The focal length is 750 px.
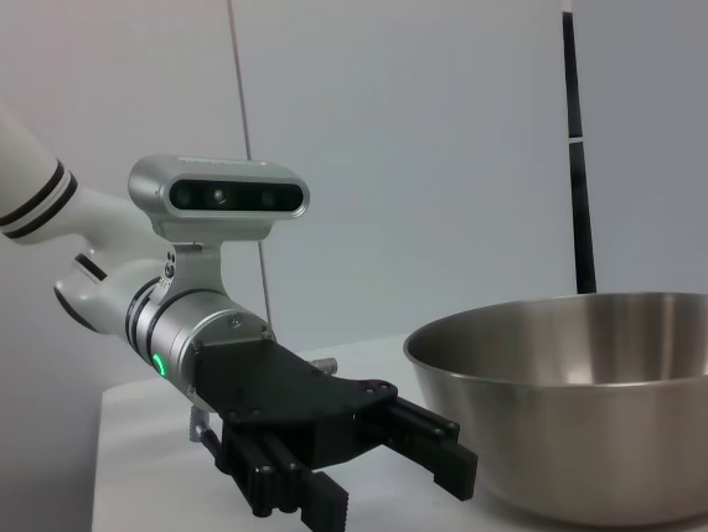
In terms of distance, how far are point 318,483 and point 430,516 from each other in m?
0.16

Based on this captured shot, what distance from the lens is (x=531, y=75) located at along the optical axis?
2.985 feet

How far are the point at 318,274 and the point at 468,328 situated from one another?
0.38 m

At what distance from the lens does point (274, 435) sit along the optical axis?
300 millimetres

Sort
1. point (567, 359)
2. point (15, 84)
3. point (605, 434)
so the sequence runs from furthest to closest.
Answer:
point (15, 84), point (567, 359), point (605, 434)

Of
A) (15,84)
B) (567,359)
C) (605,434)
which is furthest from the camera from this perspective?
(15,84)

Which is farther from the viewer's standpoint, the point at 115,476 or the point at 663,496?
the point at 115,476

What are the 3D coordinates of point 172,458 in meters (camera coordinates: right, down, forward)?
(-0.131, 0.140, 0.551)

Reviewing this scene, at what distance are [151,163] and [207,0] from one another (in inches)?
18.87

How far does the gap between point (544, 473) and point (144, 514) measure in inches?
9.59

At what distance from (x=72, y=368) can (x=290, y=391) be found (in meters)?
0.53

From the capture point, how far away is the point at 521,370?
1.639 feet

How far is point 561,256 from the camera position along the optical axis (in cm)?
95.5

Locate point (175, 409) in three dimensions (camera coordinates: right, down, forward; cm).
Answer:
(-15.9, 12.8, 67.5)

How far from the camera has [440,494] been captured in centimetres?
43.8

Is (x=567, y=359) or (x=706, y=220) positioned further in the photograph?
(x=706, y=220)

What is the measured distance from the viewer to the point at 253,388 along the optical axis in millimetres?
333

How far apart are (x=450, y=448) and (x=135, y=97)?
587mm

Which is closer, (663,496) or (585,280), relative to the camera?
(663,496)

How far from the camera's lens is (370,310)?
0.88m

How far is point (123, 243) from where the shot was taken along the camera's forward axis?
483 millimetres

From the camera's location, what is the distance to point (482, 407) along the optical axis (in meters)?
0.36

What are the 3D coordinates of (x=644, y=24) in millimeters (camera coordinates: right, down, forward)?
(306, -255, 793)
